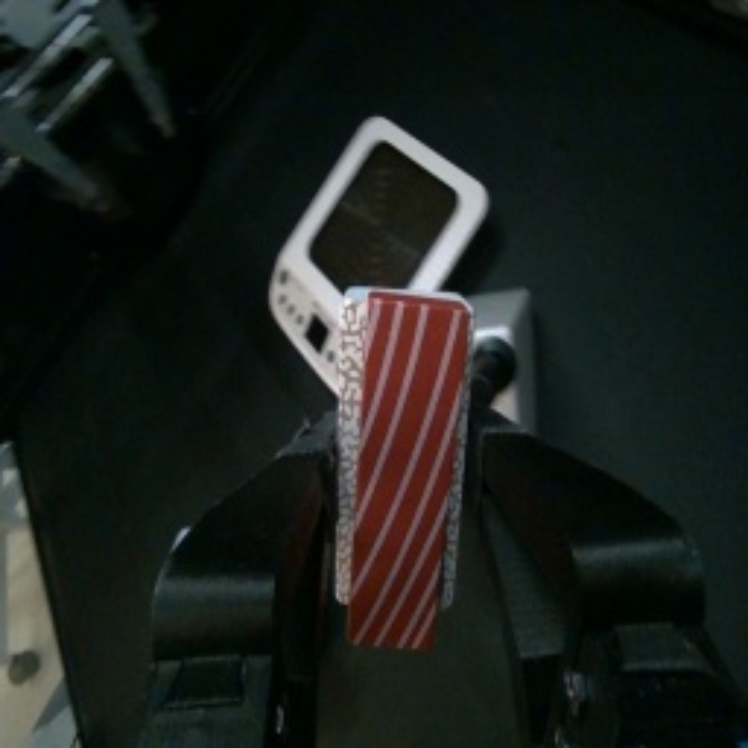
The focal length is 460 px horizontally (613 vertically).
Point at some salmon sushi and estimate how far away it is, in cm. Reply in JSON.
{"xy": [407, 463], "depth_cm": 11.6}
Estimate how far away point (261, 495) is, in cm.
9.6
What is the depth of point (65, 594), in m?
0.519
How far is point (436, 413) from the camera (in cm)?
11.4
